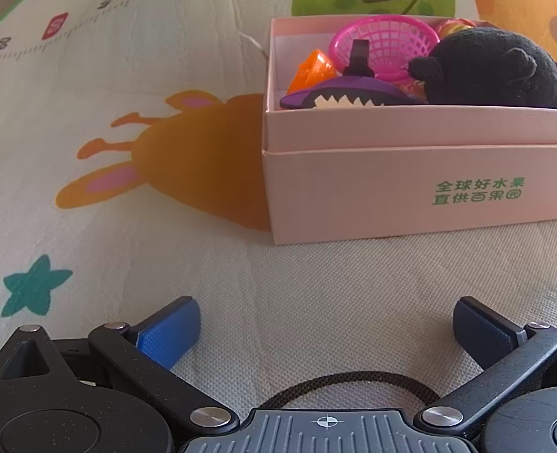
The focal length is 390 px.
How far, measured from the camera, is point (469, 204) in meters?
0.174

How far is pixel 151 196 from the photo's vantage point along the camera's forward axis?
23.3 centimetres

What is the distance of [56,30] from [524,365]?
627 mm

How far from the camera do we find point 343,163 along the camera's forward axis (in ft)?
0.521

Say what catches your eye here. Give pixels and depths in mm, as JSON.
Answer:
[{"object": "black plush toy", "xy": [493, 71], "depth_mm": 169}, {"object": "purple toothed toy", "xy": [346, 97], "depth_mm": 216}, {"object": "colourful play mat", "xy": [114, 123], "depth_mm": 323}, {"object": "orange toy", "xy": [314, 71], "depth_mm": 236}, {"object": "pink plastic basket", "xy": [385, 42], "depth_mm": 266}, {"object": "pink cardboard box", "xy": [446, 187], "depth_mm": 166}]

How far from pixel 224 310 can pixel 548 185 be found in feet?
0.560

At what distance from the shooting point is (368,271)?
0.582ft

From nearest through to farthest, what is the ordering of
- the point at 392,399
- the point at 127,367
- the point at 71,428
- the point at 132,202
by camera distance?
the point at 71,428 → the point at 127,367 → the point at 392,399 → the point at 132,202

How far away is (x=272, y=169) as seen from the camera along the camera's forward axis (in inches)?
6.36

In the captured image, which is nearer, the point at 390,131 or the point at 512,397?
the point at 512,397

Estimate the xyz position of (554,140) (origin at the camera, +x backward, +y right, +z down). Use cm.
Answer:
(-15.1, 13.1, -4.1)

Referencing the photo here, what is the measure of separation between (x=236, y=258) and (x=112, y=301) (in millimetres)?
65

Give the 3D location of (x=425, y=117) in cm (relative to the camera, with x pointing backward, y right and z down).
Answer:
(-14.6, 5.9, -4.4)

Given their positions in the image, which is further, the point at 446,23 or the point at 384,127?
the point at 446,23

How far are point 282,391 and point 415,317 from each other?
0.064 m

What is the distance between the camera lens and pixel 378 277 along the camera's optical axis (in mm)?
175

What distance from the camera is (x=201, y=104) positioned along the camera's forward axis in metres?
0.337

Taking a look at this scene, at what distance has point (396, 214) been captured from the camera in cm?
17.7
